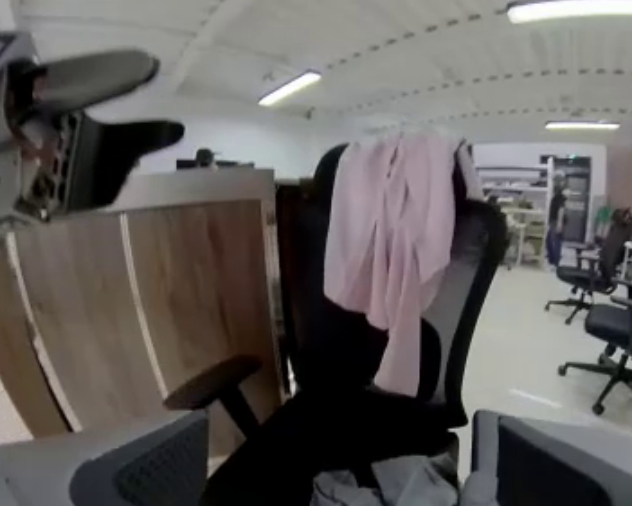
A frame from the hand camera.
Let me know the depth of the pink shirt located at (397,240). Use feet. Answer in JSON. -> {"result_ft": 1.7}
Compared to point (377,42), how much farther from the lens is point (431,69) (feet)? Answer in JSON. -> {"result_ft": 1.5}
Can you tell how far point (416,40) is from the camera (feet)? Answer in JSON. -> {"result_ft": 8.4}
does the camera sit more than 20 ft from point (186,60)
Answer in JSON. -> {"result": false}
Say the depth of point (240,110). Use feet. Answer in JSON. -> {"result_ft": 14.4}
